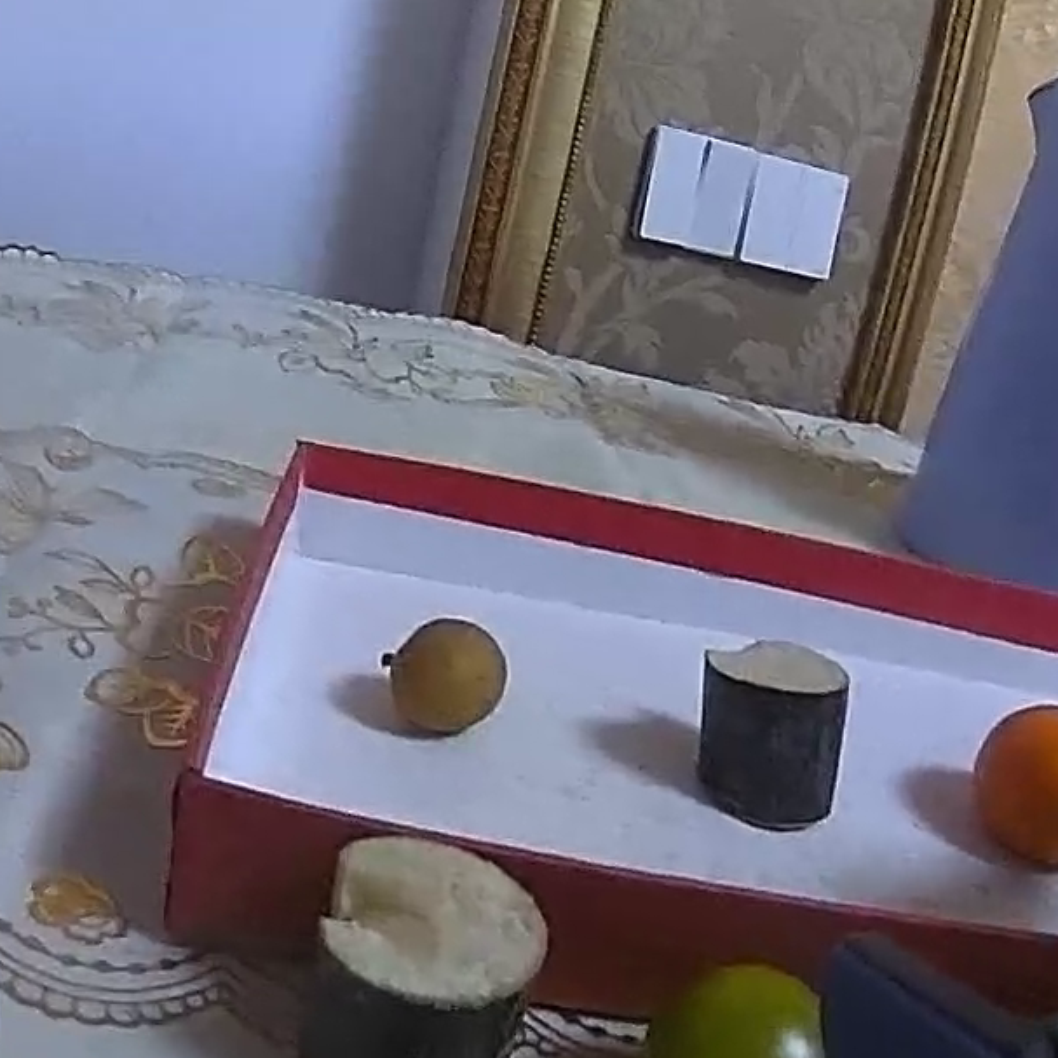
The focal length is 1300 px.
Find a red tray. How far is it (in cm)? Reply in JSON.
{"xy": [624, 539], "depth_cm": 37.7}
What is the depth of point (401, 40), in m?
0.931
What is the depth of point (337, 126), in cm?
95.3
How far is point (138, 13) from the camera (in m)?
0.887
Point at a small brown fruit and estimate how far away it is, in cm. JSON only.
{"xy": [450, 673], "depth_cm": 28.9}
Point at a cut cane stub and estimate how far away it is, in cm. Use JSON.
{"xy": [424, 1004], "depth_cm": 17.5}
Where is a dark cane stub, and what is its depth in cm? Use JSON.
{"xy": [773, 734], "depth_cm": 28.0}
